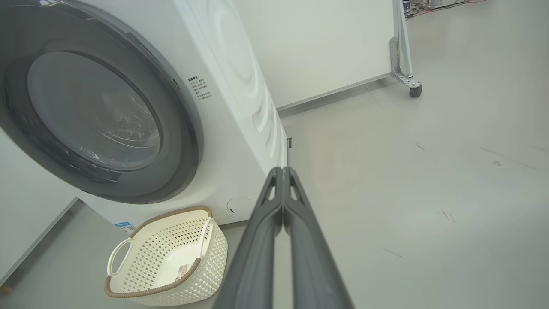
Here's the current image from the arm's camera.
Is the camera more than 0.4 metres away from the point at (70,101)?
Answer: Yes
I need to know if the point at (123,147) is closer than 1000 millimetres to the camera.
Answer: Yes
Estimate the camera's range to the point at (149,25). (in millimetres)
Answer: 348 millimetres
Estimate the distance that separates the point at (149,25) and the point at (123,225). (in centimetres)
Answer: 65.0 centimetres
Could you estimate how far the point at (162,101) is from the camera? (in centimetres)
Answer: 41.0 centimetres
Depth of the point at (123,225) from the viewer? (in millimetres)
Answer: 718 millimetres
